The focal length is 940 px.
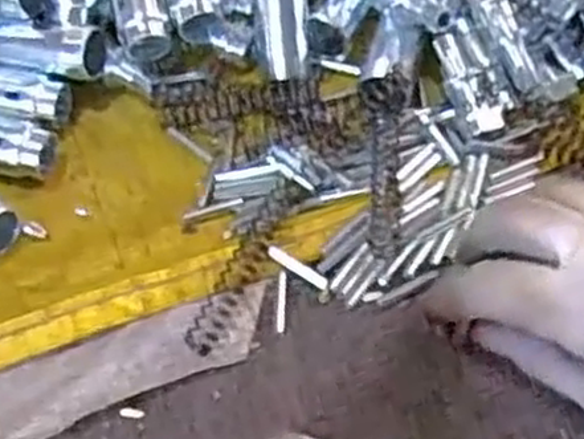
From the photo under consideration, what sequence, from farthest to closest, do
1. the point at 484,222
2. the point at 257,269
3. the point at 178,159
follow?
the point at 178,159, the point at 257,269, the point at 484,222

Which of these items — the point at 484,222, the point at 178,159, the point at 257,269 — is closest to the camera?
the point at 484,222

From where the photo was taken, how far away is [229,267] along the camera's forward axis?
0.38 metres

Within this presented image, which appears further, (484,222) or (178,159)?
(178,159)

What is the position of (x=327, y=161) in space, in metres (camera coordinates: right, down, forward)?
(0.016, -0.026, 0.414)

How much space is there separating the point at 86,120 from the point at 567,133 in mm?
220

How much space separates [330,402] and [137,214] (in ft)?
0.38

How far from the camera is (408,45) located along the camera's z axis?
0.44m

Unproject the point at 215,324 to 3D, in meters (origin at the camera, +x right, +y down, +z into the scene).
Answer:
(-0.030, 0.041, 0.373)

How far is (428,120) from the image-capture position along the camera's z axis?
1.397 ft

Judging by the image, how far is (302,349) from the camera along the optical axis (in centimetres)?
37.1

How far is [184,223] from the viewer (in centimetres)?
39.8

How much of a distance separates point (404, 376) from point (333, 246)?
0.199 feet

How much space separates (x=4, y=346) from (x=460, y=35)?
0.808ft

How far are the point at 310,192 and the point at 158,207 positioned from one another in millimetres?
66

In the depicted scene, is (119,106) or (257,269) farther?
(119,106)

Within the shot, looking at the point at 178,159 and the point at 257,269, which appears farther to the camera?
the point at 178,159

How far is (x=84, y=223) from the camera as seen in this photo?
0.40 metres

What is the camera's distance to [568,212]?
0.33 metres

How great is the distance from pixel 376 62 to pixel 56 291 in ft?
0.58

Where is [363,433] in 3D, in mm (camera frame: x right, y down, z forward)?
(26, 78, 353)

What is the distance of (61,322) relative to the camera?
0.37 meters

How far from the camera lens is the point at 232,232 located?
0.39m
